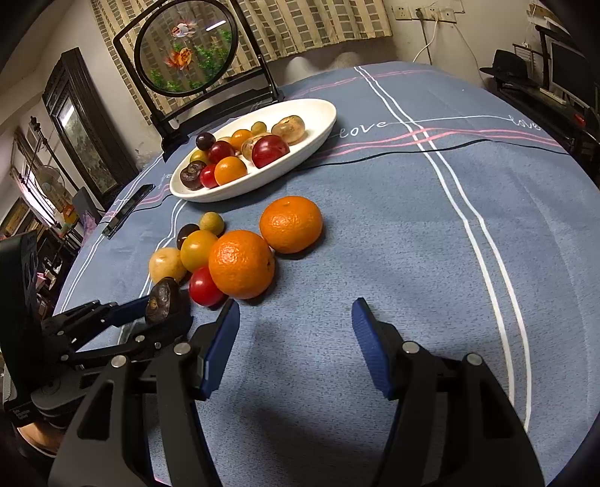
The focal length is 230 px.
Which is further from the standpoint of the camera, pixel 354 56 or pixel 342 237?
pixel 354 56

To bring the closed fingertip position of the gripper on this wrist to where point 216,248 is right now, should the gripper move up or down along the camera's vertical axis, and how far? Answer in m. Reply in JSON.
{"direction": "up", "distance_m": 0.034}

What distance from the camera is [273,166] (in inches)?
8.10

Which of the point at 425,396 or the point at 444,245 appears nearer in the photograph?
the point at 425,396

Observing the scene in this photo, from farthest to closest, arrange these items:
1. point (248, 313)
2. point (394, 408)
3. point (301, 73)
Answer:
point (301, 73) → point (248, 313) → point (394, 408)

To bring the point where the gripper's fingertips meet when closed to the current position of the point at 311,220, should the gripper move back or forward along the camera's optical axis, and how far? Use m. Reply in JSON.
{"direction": "forward", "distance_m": 0.023}

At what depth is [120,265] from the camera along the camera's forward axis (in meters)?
0.27

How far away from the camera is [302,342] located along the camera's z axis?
0.409 feet

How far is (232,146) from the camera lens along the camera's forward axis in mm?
299

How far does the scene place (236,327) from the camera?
0.11 meters

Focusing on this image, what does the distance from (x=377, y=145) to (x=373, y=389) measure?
223mm

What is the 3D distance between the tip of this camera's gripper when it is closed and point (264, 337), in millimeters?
30

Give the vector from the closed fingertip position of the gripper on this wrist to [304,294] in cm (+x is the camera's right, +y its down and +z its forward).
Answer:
(0.3, -0.5, 1.5)

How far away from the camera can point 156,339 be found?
125 mm

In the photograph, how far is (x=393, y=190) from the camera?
6.88 inches

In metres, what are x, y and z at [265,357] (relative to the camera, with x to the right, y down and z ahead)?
(-0.019, 0.067, 0.125)

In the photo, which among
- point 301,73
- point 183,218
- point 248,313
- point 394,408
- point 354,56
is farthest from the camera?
point 301,73

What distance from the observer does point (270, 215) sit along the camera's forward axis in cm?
15.7

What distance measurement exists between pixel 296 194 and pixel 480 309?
0.573ft

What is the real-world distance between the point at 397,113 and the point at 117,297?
1.418 feet

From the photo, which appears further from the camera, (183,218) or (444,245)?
(183,218)

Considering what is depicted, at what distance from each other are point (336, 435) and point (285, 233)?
124 mm

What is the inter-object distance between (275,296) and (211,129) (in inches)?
22.86

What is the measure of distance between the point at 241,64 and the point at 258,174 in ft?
3.15

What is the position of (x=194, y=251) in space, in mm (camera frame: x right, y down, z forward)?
(-82, 6, 171)

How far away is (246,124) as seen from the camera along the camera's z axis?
373 mm

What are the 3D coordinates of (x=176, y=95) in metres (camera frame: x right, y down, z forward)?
(-0.326, -0.403, 0.462)
